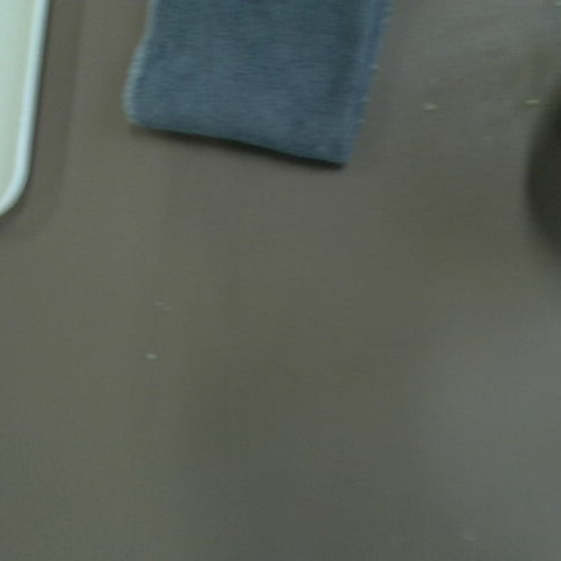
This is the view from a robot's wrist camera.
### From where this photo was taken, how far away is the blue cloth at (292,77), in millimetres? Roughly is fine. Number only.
271

